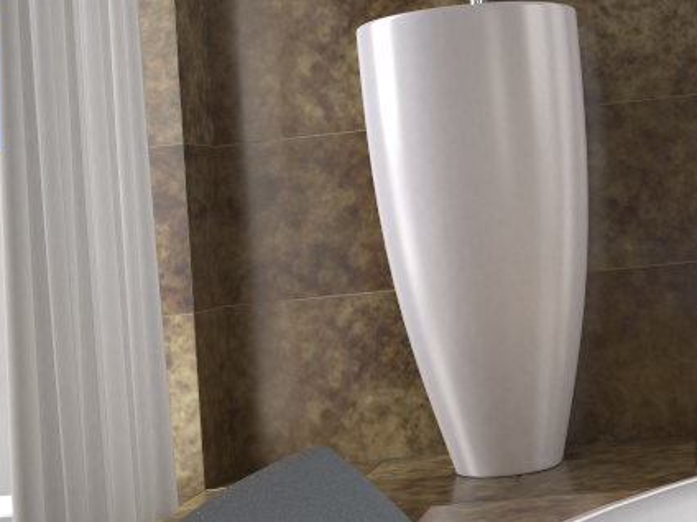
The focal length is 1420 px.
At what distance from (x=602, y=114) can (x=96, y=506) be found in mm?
1333

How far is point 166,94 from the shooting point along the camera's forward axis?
3.10m

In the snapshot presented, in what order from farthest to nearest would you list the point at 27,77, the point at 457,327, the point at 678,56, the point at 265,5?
the point at 265,5 > the point at 678,56 > the point at 457,327 > the point at 27,77

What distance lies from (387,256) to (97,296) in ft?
2.77

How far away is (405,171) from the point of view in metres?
2.77

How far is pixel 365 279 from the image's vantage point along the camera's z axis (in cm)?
321

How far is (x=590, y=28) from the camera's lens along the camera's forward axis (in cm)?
307

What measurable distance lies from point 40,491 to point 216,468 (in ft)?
3.14

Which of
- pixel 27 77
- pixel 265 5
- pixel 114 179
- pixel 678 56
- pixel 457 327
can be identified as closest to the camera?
pixel 27 77

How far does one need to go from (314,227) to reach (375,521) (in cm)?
218

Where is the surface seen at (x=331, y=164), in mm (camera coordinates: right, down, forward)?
(-39, -216, 3223)

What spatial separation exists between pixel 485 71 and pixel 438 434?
88 centimetres

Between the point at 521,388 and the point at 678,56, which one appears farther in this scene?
the point at 678,56

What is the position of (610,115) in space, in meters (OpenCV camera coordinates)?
(0.57, -0.31, 3.07)

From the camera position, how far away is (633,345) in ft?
10.1

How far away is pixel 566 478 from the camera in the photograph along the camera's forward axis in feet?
8.98

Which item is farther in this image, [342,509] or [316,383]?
[316,383]

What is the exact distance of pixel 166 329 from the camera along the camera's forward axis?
311cm

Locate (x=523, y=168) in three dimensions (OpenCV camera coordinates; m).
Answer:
(0.33, -0.17, 2.71)

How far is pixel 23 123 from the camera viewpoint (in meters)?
2.25

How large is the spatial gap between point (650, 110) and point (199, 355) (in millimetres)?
1088

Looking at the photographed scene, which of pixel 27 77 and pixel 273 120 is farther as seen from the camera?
pixel 273 120

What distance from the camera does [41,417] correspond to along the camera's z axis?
2275mm
